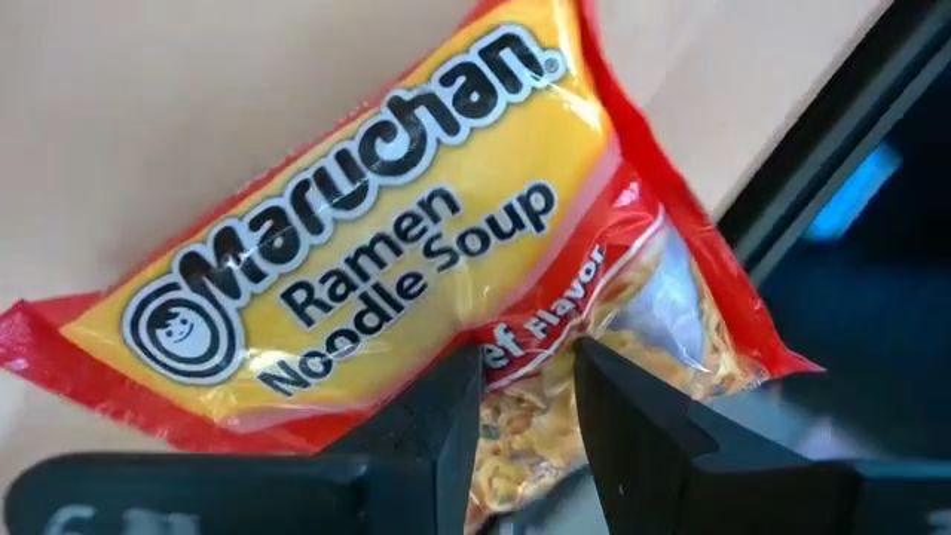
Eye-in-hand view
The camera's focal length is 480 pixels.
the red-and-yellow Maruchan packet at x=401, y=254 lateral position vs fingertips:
1.0 inches to the left
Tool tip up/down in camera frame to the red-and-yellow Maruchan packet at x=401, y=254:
Up
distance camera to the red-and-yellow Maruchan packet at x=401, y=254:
3.7 inches
